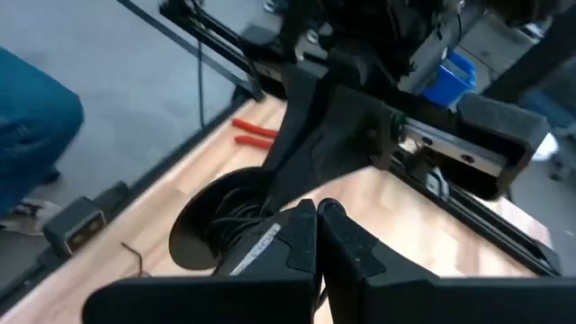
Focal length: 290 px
(1) Say the depth of the point at (36, 117).
Options: 90.9 centimetres | 54.3 centimetres | 152.1 centimetres
Solution: 54.3 centimetres
(2) What distance is the point at (402, 50) from the camera at?
Options: 30.7 centimetres | 64.0 centimetres | 14.7 centimetres
Solution: 14.7 centimetres
(3) What distance is the point at (159, 90) from the camera at?
Options: 399.1 centimetres | 147.3 centimetres | 242.5 centimetres
Solution: 147.3 centimetres
(4) The point at (18, 217) — depth?
Options: 37.9 centimetres | 133.7 centimetres | 57.7 centimetres | 87.8 centimetres
Solution: 87.8 centimetres
(5) What's the range from the camera to the point at (88, 91)?
Options: 31.6 centimetres | 130.9 centimetres | 64.3 centimetres | 15.5 centimetres
Solution: 130.9 centimetres
(6) Do you think the point at (531, 274) or the point at (304, 107) is closer to the camera?
Options: the point at (531, 274) | the point at (304, 107)
Solution: the point at (304, 107)
(7) If you stretched a string from the point at (402, 50) straight to the point at (18, 217), how long would it be?
Options: 254.3 centimetres | 116.7 centimetres | 53.5 centimetres | 24.6 centimetres
Solution: 116.7 centimetres
